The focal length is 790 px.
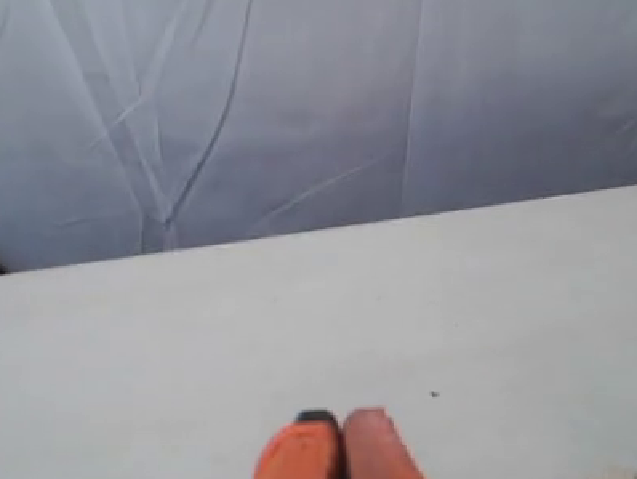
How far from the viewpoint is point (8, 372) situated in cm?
53.5

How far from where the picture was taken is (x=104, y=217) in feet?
2.568

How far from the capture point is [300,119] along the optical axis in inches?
29.43

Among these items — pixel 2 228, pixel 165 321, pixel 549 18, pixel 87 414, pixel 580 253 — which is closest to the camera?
pixel 87 414

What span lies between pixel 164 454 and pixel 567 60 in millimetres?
535

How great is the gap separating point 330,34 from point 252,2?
75 mm

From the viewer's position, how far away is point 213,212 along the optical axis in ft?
2.629

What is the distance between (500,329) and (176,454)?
0.249 metres

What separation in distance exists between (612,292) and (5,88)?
1.724 ft

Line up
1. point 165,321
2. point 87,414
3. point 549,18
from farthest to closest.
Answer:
1. point 549,18
2. point 165,321
3. point 87,414

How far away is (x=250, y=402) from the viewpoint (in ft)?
1.696

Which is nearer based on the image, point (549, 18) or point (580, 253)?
point (580, 253)

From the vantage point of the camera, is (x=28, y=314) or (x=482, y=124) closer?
(x=28, y=314)

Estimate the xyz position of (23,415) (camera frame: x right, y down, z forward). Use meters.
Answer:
(-0.187, 0.112, 0.505)

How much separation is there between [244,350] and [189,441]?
3.33 inches

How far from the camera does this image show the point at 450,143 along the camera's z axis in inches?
31.62

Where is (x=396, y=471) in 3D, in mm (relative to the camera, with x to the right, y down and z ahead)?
(9, 28, 95)

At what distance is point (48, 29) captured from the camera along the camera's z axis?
65.1cm

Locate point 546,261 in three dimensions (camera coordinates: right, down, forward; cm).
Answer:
(18.7, 1.8, 64.2)

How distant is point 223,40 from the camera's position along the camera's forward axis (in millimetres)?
684

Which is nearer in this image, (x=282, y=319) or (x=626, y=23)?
(x=282, y=319)

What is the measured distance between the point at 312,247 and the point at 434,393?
178 millimetres

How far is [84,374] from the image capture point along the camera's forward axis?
0.535m
